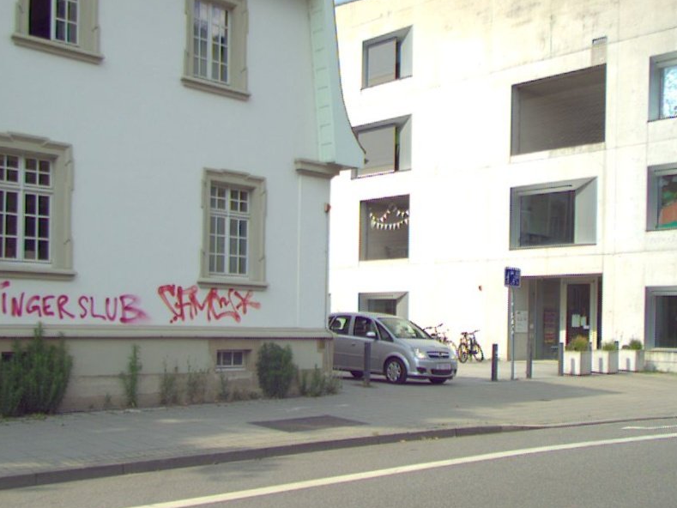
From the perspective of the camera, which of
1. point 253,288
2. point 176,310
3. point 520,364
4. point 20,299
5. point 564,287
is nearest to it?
point 20,299

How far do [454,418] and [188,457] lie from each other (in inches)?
212

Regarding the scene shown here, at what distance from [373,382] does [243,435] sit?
328 inches

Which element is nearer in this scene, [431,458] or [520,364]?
[431,458]

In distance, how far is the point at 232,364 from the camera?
1492 cm

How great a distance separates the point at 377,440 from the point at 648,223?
1844 centimetres

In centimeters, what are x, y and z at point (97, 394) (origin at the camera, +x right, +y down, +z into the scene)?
(-372, 206, 1273)

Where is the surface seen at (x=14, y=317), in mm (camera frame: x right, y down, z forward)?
(-4686, 865, 11948)

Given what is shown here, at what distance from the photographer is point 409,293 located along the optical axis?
110 feet

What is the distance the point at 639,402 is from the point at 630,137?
13.6m

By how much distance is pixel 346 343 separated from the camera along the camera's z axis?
20393 mm

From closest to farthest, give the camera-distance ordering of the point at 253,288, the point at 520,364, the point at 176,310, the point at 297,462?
the point at 297,462 → the point at 176,310 → the point at 253,288 → the point at 520,364

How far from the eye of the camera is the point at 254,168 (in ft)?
50.5

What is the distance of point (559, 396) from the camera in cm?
1812

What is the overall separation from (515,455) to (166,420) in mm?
4768

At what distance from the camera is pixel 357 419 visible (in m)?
12.7

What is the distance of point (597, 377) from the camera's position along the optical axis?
888 inches

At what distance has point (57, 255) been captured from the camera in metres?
12.5

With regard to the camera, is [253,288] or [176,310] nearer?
[176,310]

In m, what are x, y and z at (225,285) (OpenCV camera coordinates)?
(-1.98, 0.53, 14.69)

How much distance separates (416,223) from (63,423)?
2384cm

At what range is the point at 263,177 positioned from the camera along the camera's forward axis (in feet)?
50.9

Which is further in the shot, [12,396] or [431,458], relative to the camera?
[12,396]
